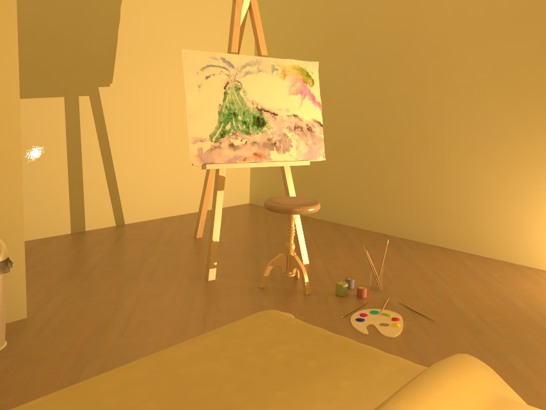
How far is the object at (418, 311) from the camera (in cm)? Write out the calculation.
Edges: (398, 301), (435, 320)
Physical size ≈ 24.2 cm
Size in pixels = √((435 - 398)² + (320 - 301)²) = 42 px
Focal length ≈ 570 px
Distance from the camera = focal length · physical size / size in pixels = 570 · 24.2 / 42 = 328.4 cm
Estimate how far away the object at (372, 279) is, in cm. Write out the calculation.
Edges: (381, 268), (380, 290)
Physical size ≈ 14.4 cm
Size in pixels = √((381 - 380)² + (290 - 268)²) = 22 px
Distance from the camera = focal length · physical size / size in pixels = 570 · 14.4 / 22 = 373.1 cm
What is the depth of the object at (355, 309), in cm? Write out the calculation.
Edges: (340, 318), (366, 303)
Physical size ≈ 16.9 cm
Size in pixels = √((366 - 340)² + (318 - 303)²) = 30 px
Distance from the camera = focal length · physical size / size in pixels = 570 · 16.9 / 30 = 321.1 cm
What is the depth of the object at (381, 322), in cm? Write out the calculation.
Edges: (350, 319), (403, 325)
Physical size ≈ 29.4 cm
Size in pixels = √((403 - 350)² + (325 - 319)²) = 53 px
Distance from the camera = focal length · physical size / size in pixels = 570 · 29.4 / 53 = 316.2 cm
